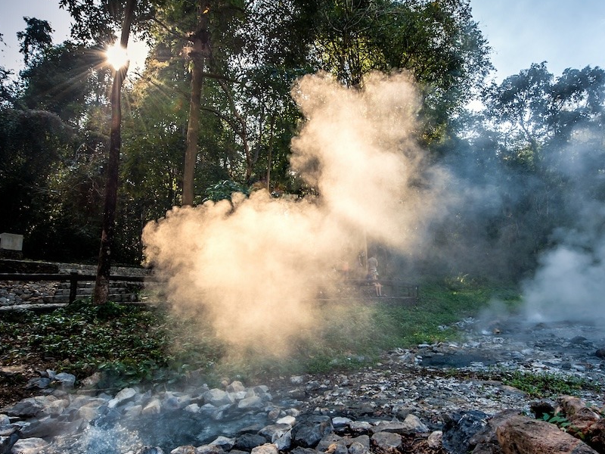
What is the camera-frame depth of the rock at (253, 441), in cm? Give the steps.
Edges: (235, 448), (262, 435)
Real span across the line of sight ≈ 30.9 cm
Apparent span = √((262 − 235)² + (448 − 435)²) = 30 px
Focal length ≈ 360 px
Depth = focal length × real span / apparent span = 360 × 30.9 / 30 = 370.8 cm
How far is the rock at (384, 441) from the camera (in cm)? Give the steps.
Edges: (371, 439), (401, 439)
Real span across the line of sight ≈ 30.4 cm
Apparent span = 401 − 371 = 30 px
Depth = focal length × real span / apparent span = 360 × 30.4 / 30 = 364.8 cm
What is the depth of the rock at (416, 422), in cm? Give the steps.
Edges: (406, 415), (425, 433)
Real span across the line of sight ≈ 29.1 cm
Apparent span = √((425 − 406)² + (433 − 415)²) = 26 px
Depth = focal length × real span / apparent span = 360 × 29.1 / 26 = 402.9 cm
